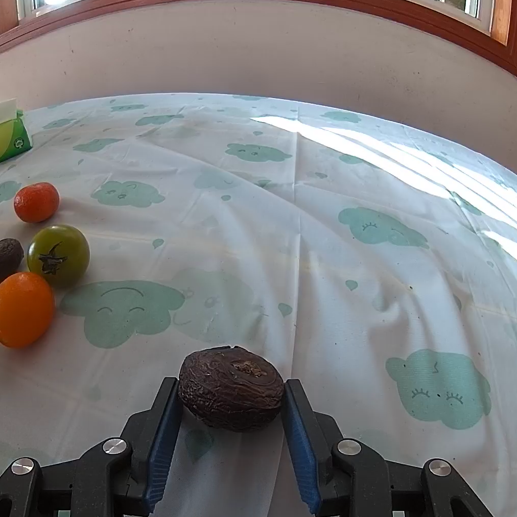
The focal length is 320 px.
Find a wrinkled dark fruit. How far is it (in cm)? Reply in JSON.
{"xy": [229, 387], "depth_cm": 10.4}
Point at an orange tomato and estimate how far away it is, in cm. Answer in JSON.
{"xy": [22, 304], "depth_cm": 12.5}
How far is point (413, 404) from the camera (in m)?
0.12
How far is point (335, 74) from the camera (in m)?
0.54
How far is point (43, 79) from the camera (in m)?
0.65
